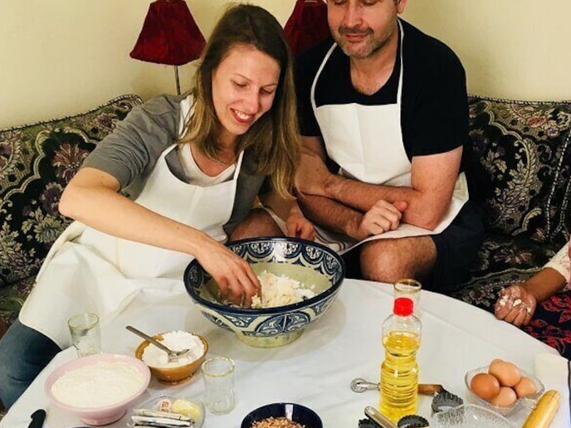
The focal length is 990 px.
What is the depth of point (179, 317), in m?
2.209
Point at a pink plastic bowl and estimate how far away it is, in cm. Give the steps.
Pixel: (99, 410)
Endpoints: (48, 397), (148, 381)
Size in pixels = sqrt((148 - 48)**2 + (397 - 381)**2) = 101 px
Physical size ~ 19.0 cm
Depth = focal length * physical size / size in pixels = 990 * 19.0 / 101 = 186.2 cm
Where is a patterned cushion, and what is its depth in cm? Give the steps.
Pixel: (524, 161)
Endpoints: (524, 101), (524, 235)
Size in pixels = 235 - 101 = 134 px
Physical size ~ 43.9 cm
Depth = focal length * physical size / size in pixels = 990 * 43.9 / 134 = 324.3 cm
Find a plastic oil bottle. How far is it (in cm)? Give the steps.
Pixel: (399, 362)
Endpoints: (396, 420), (404, 298)
Size in pixels = sqrt((404 - 396)**2 + (420 - 298)**2) = 122 px
Physical size ~ 23.3 cm
Depth = focal length * physical size / size in pixels = 990 * 23.3 / 122 = 189.1 cm
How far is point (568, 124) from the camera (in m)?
3.202
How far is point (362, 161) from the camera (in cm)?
305.2
